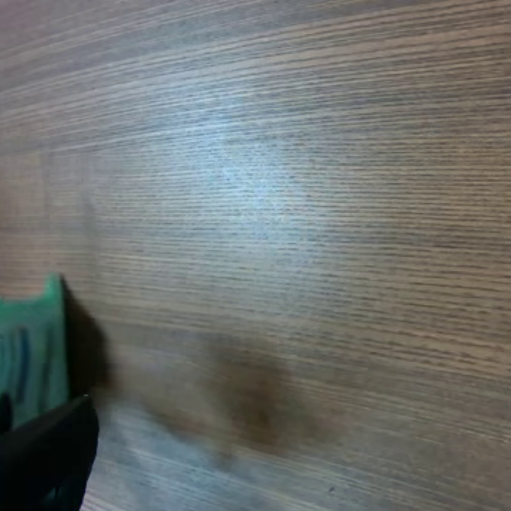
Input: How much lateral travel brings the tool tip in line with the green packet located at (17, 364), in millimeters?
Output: left: 167
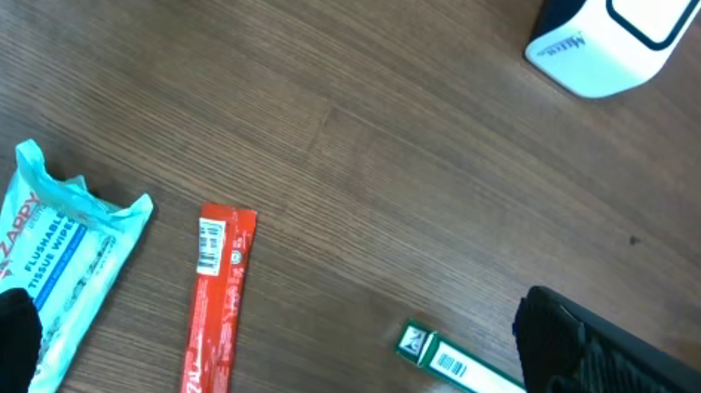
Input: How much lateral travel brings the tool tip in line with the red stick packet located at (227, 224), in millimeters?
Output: left: 32
